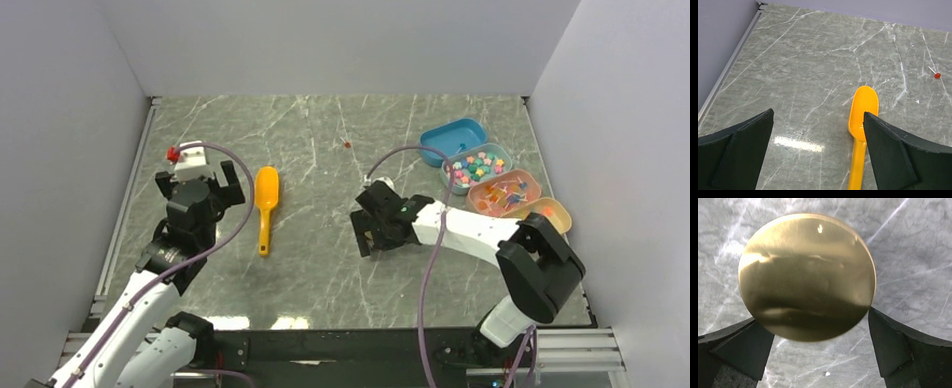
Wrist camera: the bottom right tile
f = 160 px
[INFO] the round gold metal disc at (807, 277) aperture needed: 8 centimetres
